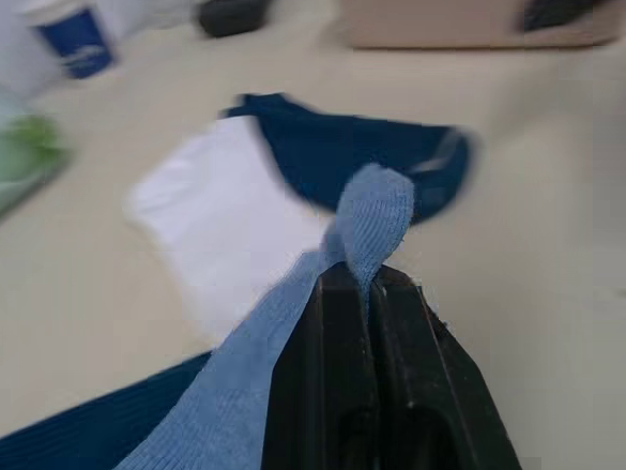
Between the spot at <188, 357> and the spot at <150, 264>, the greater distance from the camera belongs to the spot at <150, 264>.
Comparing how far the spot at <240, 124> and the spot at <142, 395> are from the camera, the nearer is the spot at <142, 395>.
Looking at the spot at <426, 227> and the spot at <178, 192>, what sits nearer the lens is the spot at <426, 227>.
